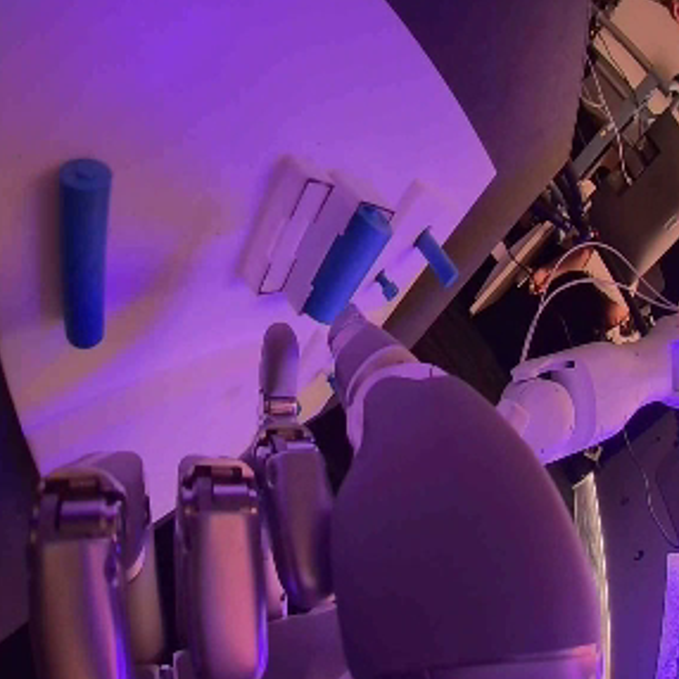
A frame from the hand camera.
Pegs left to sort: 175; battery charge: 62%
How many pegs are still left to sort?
175 pegs

From the blue cylinder at pixel column 84, row 248, how far is the spot at pixel column 264, row 221? (Unit: cm) No need to be exact. Return JSON.
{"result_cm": 8}

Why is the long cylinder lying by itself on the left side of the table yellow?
That cylinder is actually blue, not yellow.

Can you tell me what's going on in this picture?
A robotic hand reaches over a pale table holding several blue pieces and light-coloured holders, with cables and equipment in the background.

How far into the scene is the blue cylinder at pixel column 84, row 248, counting from the camera? (Unit: cm) No need to be exact. Return JSON.
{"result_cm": 7}

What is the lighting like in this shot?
Dim, with a strong purple tint

